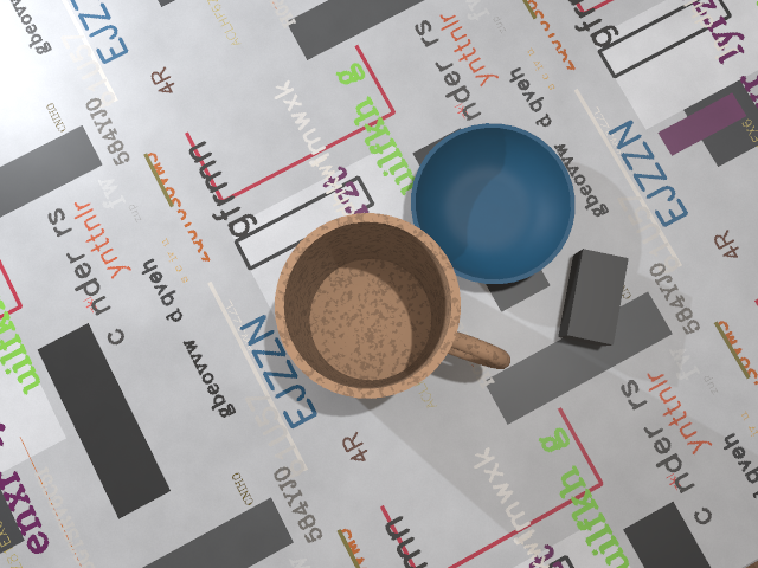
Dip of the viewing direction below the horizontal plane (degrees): 83°
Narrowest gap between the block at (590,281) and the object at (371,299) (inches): 2 in
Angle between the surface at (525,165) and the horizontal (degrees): 41°
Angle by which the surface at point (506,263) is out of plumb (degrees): 48°
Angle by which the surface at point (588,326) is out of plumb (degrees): 90°
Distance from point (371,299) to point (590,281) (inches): 6 in
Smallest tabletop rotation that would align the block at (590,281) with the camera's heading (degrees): 13°
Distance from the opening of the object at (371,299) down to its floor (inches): 4 in
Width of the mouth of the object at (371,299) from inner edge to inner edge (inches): 3 in
